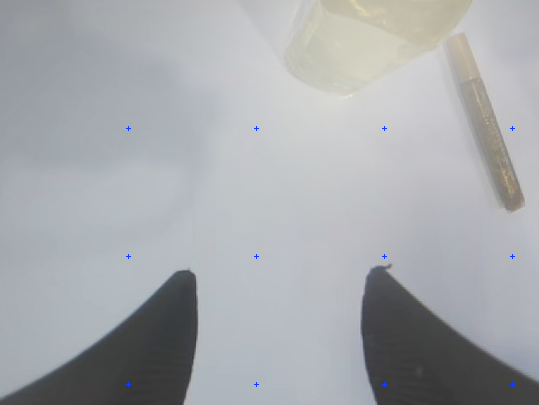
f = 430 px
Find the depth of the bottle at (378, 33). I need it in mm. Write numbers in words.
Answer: one hundred seventy millimetres
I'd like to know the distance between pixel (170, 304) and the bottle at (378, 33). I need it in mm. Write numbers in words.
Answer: one hundred thirty-two millimetres
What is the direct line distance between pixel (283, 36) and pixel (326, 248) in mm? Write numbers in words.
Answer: one hundred forty-seven millimetres
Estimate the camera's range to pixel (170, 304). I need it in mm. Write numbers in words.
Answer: ninety-seven millimetres
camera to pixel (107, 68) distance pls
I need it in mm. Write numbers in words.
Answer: two hundred seventy-four millimetres
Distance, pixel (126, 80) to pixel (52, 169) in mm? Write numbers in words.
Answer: seventy-three millimetres
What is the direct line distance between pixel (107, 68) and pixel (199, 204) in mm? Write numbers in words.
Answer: one hundred five millimetres
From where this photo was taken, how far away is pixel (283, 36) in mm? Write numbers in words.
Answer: two hundred eighty-six millimetres
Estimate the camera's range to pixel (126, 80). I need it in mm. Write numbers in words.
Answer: two hundred seventy-six millimetres
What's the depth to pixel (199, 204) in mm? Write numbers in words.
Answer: two hundred eighty-eight millimetres
